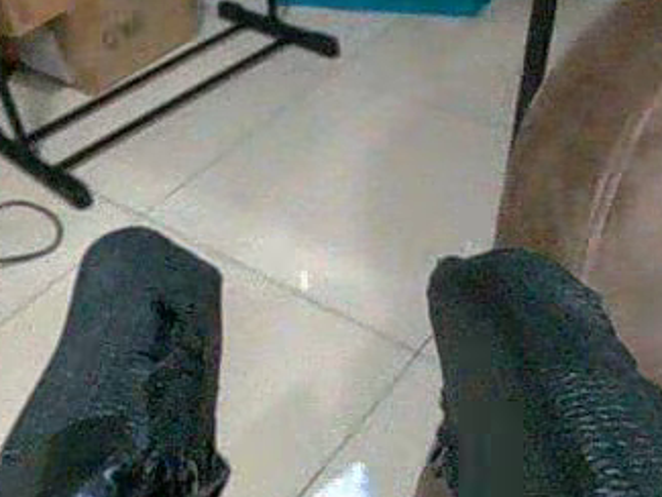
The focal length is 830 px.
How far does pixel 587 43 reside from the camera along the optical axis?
1.791 ft

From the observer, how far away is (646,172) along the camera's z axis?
52.1 cm

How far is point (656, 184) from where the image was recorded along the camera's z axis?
523mm

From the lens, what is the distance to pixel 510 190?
1.851ft

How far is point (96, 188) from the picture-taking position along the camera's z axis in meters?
1.453

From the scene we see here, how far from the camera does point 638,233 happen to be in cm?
53.1

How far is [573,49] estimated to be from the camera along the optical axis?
21.74 inches

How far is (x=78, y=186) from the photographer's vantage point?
1410 mm
